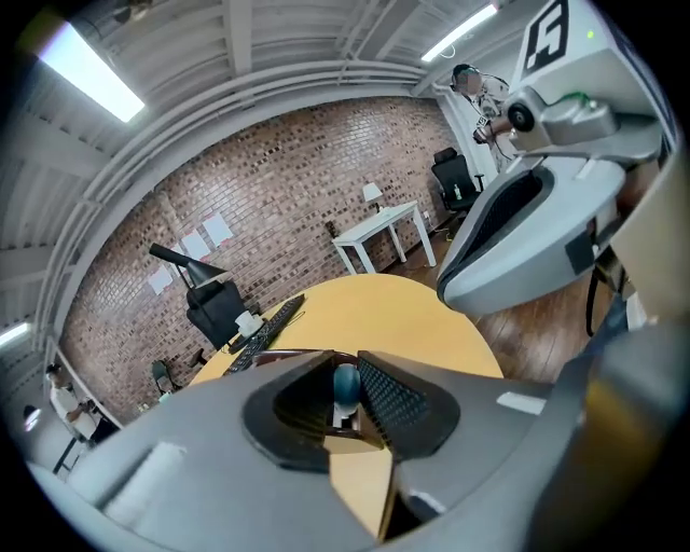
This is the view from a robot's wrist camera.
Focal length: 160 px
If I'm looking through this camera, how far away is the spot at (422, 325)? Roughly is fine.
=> 1 foot
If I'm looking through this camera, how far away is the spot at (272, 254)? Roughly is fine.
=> 5 feet
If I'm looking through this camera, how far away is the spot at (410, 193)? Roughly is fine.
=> 7 feet
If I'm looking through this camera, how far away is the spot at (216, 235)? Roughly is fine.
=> 5 feet
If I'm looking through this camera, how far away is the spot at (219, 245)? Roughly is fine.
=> 5 feet
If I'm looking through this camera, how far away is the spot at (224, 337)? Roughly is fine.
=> 4 feet
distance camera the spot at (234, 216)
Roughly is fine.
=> 5 feet
